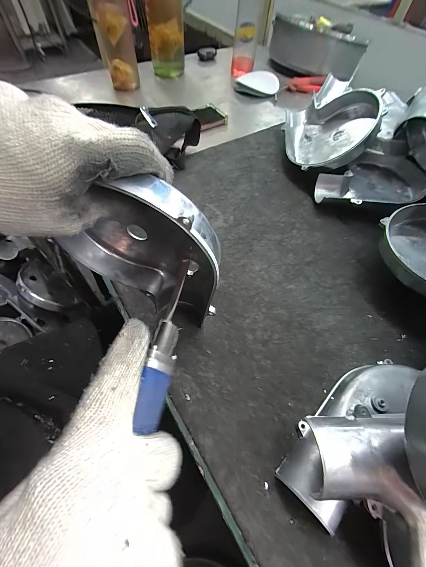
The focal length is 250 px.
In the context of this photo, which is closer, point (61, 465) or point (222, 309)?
point (61, 465)

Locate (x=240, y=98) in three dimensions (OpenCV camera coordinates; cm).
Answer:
(7.4, -49.2, 65.4)

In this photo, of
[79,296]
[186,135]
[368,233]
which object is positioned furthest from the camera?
[79,296]

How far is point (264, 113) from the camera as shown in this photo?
612 millimetres

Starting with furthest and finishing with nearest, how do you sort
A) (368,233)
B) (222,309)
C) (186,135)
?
(186,135)
(368,233)
(222,309)

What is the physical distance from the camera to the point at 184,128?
19.01 inches

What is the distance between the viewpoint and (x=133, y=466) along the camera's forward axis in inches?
5.12

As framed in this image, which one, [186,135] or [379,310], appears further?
[186,135]

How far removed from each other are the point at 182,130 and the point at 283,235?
298mm

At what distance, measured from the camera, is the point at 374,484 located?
18.8cm

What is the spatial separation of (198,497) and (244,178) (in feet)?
3.072

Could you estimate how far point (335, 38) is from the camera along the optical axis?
65.6 cm

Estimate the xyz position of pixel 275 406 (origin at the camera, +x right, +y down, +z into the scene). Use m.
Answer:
(0.068, 0.135, 0.269)

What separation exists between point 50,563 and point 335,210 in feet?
1.628

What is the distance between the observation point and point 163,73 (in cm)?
68.9

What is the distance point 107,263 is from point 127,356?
13.7cm

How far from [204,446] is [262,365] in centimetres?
10.5

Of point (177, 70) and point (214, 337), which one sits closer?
point (214, 337)

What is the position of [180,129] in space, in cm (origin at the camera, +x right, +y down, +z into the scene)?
(-6.4, -30.2, 48.2)

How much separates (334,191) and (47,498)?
0.506 m

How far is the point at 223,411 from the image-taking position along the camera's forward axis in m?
0.263

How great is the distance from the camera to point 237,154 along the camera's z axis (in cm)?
50.9

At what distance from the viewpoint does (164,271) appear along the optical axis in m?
0.273
